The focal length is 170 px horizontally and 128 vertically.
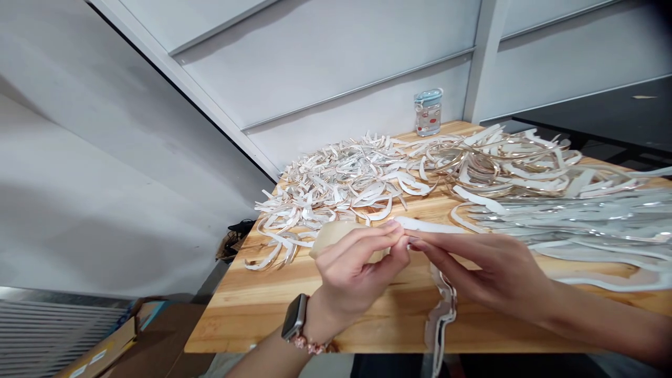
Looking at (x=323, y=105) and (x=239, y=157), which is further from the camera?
(x=239, y=157)

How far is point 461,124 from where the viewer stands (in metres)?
0.637

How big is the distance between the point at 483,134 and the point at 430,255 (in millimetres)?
371

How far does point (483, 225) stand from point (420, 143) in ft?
1.409

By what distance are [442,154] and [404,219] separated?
13.53 inches

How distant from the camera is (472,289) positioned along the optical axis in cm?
12.4

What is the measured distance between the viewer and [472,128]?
587mm

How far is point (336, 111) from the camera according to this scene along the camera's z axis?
66.7 centimetres

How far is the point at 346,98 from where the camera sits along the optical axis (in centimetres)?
62.2

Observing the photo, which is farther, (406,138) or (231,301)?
(406,138)

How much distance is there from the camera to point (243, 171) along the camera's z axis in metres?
1.222

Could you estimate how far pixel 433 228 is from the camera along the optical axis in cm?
21.7

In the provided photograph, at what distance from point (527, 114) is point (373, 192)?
0.675 metres

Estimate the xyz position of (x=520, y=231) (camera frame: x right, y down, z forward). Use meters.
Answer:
(0.262, 0.081, 0.237)

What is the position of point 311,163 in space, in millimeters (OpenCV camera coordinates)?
(-98, -133, 633)

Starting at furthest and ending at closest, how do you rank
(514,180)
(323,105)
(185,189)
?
(185,189)
(323,105)
(514,180)

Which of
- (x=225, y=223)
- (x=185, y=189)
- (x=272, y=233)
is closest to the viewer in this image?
(x=272, y=233)

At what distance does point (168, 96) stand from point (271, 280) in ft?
4.453

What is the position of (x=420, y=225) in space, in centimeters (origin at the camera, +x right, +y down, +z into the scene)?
(10.8, 6.3, 21.8)

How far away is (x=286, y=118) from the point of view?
681 millimetres

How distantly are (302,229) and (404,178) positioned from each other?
1.005 feet

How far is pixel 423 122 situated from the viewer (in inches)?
23.27
